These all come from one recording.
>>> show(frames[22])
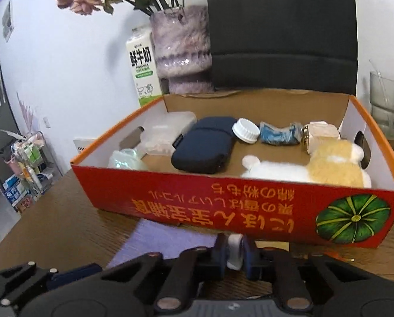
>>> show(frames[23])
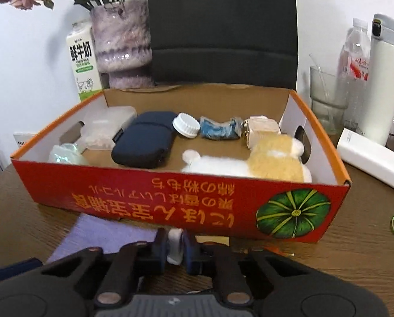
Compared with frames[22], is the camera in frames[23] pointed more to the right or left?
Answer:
Right.
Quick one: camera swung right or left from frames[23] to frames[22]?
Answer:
Left.
